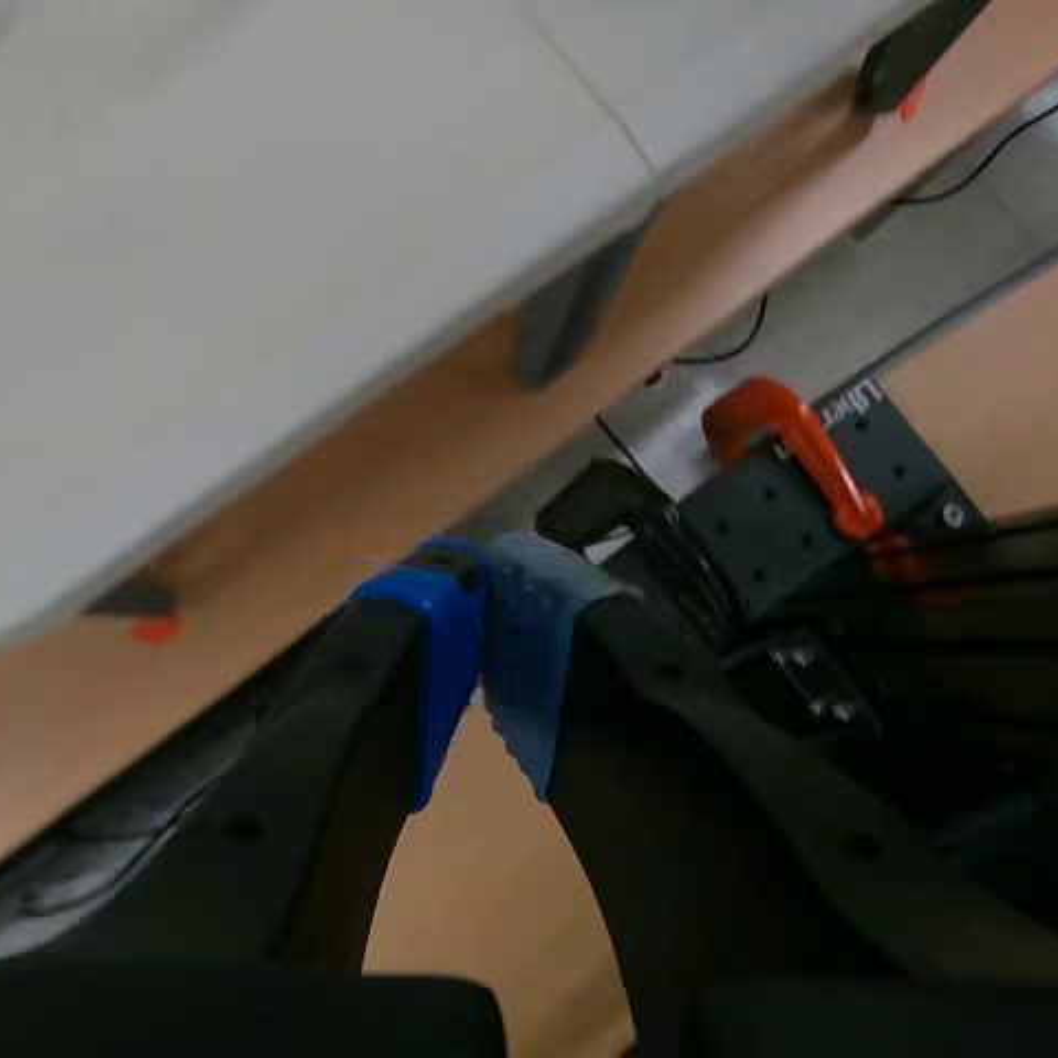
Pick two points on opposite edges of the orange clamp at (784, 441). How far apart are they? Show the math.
True size: about 9.8 cm
Endpoints: (715, 401), (877, 496)
Size in the image = sqrt((877 - 715)^2 + (496 - 401)^2) = 188 px
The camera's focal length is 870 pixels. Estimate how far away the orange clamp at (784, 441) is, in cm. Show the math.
Depth = focal length * true size / size in the image = 870 * 9.8 / 188 = 45.4 cm
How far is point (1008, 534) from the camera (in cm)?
29.9
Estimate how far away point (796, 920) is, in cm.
6.5
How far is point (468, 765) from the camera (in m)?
0.44
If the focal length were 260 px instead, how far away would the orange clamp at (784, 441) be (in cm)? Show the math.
Depth = focal length * true size / size in the image = 260 * 9.8 / 188 = 13.6 cm
